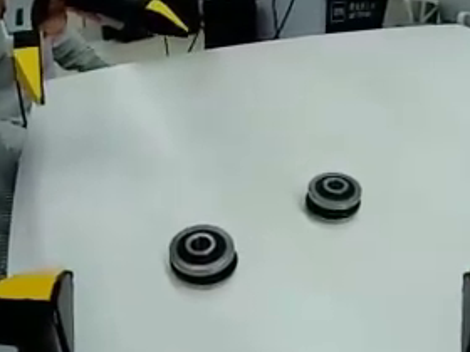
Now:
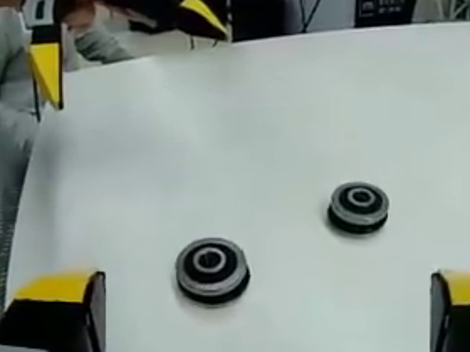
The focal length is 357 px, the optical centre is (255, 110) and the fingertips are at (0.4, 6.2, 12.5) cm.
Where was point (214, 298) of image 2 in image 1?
[205, 278]
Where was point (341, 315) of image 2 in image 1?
[323, 292]
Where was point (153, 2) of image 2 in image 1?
[121, 7]
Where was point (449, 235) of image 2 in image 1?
[420, 220]
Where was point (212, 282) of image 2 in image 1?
[203, 263]
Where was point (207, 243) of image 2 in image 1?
[197, 230]
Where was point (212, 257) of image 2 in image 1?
[202, 241]
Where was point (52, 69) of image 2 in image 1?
[34, 70]
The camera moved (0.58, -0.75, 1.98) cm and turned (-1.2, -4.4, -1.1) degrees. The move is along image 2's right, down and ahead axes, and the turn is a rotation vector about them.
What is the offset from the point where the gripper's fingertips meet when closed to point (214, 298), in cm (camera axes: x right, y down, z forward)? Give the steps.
In image 1: (205, 278)
Lens distortion: too large to triangulate
Depth ≈ 17.4 cm
Right of the camera ≈ -2.3 cm
Down from the camera ≈ 10.2 cm
From the fingertips = (right, down, depth) - fingertips = (-2.3, 10.2, 17.4) - (0.4, 6.2, 12.5) = (-2.7, 4.0, 4.9) cm
Between the fingers? no
